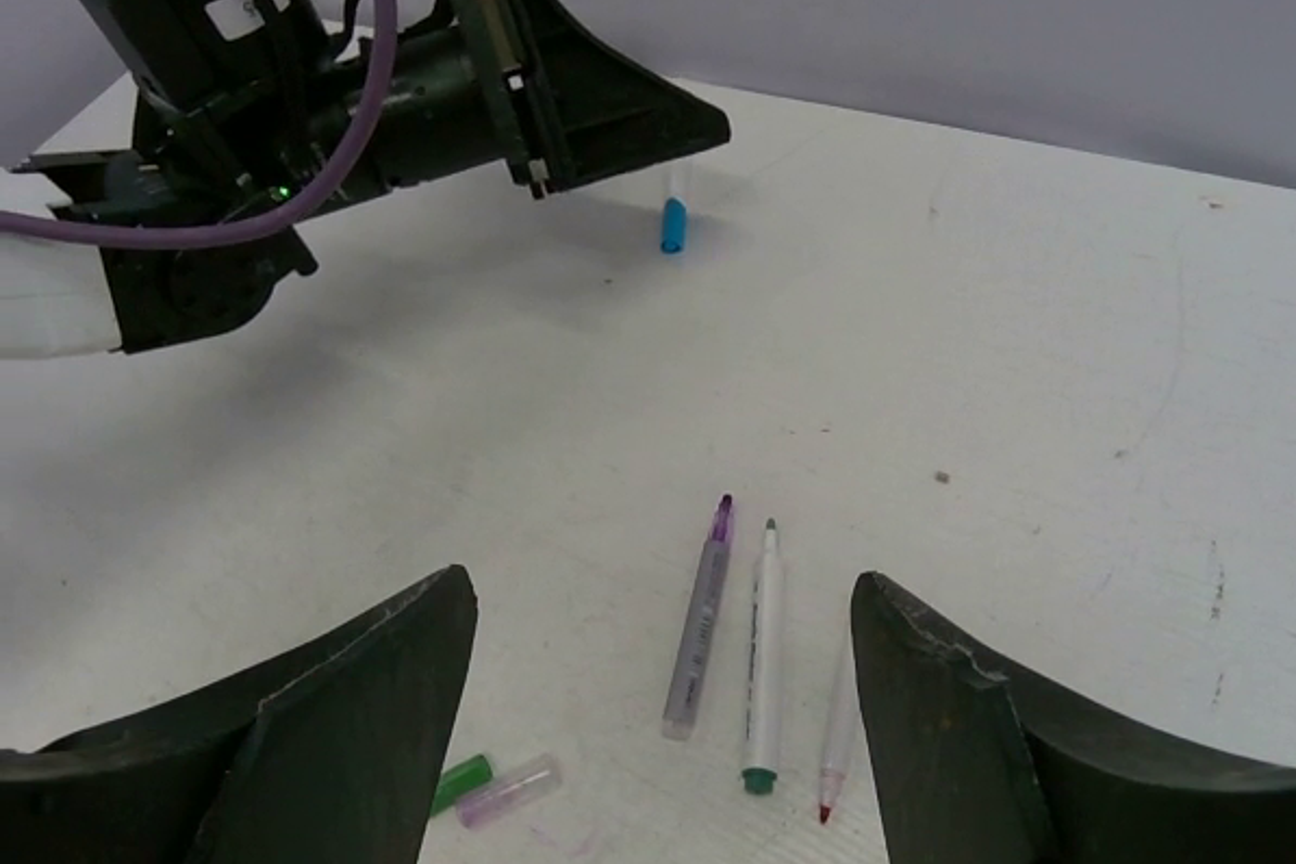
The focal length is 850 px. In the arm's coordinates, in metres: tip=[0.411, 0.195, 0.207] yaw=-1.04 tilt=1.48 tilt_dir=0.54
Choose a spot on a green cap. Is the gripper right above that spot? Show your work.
Green cap: pixel (465, 778)
Spot straight below the gripper: (768, 834)
Offset right in the image ≈ -0.114 m
Offset up in the image ≈ 0.023 m
Image right, in the arm's axes = (cos(yaw), sin(yaw)) = (cos(-1.04), sin(-1.04)) = (0.506, -0.862)
Image up, in the arm's axes = (-sin(yaw), cos(yaw)) = (0.862, 0.506)
Move = offset right · image right + offset up · image up = -0.114 · (0.506, -0.862) + 0.023 · (0.862, 0.506) = (-0.038, 0.110) m
Goal = tip + move = (0.411, 0.195) + (-0.038, 0.110) = (0.373, 0.305) m
Length of the move = √((-0.038)² + 0.110²) = 0.116 m
Lined up (within 0.02 m)? 0.116 ≥ 0.02, so no
